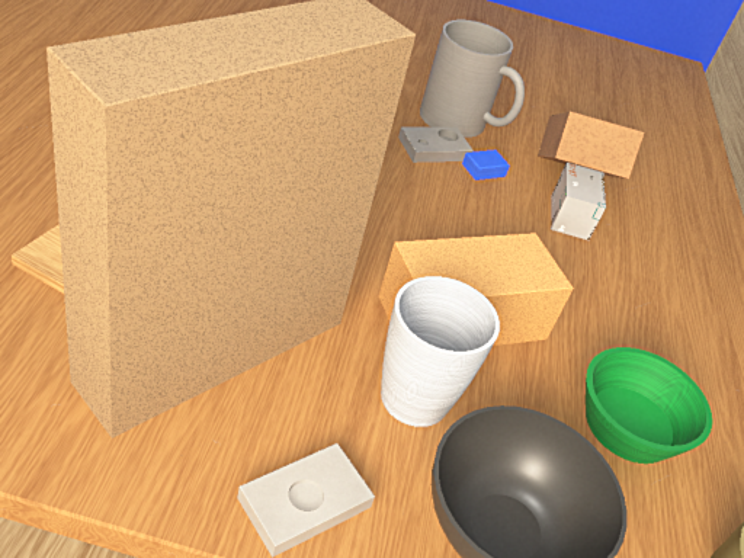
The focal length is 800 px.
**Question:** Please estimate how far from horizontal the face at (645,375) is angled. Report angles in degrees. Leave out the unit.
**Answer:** 69

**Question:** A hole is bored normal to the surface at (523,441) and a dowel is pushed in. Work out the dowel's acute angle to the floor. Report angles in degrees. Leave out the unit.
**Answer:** 25

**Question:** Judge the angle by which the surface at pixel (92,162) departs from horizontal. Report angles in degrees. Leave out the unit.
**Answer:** 90

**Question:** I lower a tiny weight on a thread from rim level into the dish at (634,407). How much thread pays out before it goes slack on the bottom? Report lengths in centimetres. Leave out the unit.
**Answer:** 3.2

